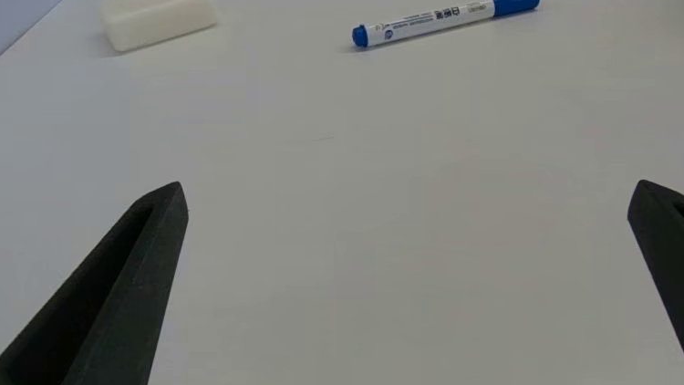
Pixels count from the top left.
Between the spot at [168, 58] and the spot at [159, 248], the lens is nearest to the spot at [159, 248].
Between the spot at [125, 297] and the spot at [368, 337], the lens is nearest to the spot at [125, 297].
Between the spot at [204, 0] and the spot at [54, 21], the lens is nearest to the spot at [204, 0].
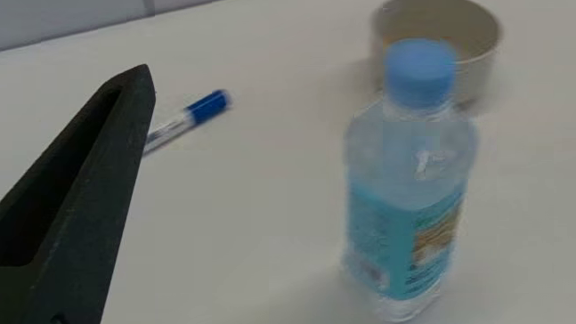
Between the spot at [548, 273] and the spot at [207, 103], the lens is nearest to the spot at [548, 273].
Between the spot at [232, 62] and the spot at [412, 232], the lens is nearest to the spot at [412, 232].
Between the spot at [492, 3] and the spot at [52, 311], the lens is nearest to the spot at [52, 311].
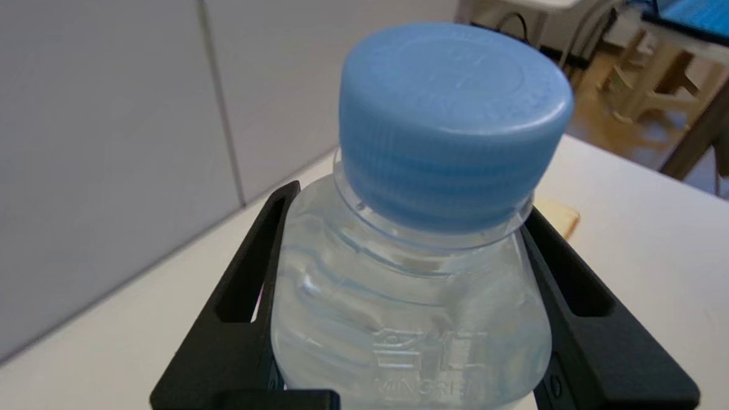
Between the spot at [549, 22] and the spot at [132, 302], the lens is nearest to the spot at [132, 302].
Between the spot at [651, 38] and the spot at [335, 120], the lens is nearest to the spot at [335, 120].
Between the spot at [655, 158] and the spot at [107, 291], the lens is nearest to the spot at [107, 291].
